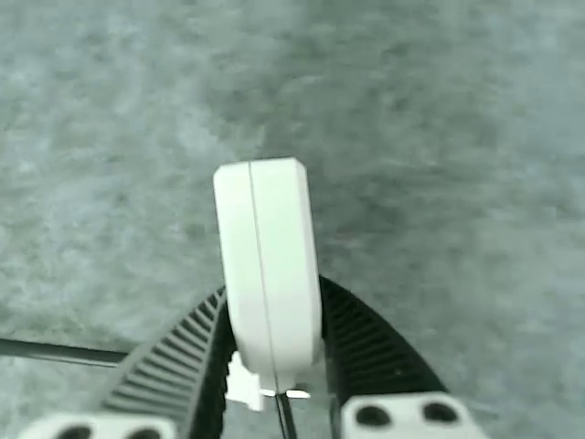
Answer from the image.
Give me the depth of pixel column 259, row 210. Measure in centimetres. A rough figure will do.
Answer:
Seen from the camera, pixel column 259, row 210 lies at a depth of 10 centimetres.
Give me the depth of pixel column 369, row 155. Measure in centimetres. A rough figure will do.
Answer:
Seen from the camera, pixel column 369, row 155 lies at a depth of 15 centimetres.
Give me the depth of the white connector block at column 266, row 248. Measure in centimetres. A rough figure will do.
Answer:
Seen from the camera, the white connector block at column 266, row 248 lies at a depth of 10 centimetres.
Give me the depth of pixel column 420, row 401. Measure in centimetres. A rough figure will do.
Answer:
Seen from the camera, pixel column 420, row 401 lies at a depth of 8 centimetres.
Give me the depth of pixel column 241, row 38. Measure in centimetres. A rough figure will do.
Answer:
Seen from the camera, pixel column 241, row 38 lies at a depth of 14 centimetres.
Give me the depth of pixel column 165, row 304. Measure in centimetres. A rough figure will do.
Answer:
Seen from the camera, pixel column 165, row 304 lies at a depth of 17 centimetres.
